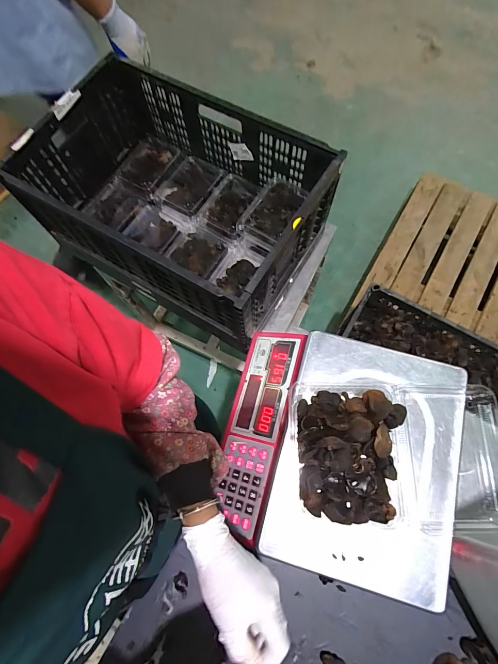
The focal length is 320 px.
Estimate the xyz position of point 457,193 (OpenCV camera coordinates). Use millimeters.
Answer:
(852, -558, 1359)

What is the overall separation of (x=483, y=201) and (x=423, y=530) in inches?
57.84

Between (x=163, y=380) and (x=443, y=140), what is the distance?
1861mm

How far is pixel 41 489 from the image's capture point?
206 mm

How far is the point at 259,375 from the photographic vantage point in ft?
1.630

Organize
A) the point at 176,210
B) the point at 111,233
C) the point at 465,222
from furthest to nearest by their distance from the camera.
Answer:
1. the point at 465,222
2. the point at 176,210
3. the point at 111,233

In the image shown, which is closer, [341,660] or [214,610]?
[214,610]

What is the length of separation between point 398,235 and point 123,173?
1035 millimetres

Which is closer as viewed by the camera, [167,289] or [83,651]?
[83,651]

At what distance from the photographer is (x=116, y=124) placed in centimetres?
86.9

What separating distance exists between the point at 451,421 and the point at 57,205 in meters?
0.759

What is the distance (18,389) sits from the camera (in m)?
0.201

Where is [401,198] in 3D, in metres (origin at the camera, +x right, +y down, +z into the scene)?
(0.712, -0.619, 1.554)

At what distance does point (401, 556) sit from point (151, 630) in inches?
14.00

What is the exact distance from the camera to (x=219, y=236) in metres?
0.814

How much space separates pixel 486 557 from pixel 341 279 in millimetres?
1200

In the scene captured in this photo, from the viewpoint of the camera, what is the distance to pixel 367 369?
17.18 inches

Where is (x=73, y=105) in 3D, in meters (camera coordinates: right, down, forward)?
(-0.391, -0.500, 0.754)

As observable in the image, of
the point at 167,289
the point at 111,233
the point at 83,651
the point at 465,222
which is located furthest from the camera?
the point at 465,222

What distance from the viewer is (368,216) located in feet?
5.029

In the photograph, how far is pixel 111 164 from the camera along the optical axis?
899 mm

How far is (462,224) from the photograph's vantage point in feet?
4.353

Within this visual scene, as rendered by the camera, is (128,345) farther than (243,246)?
No
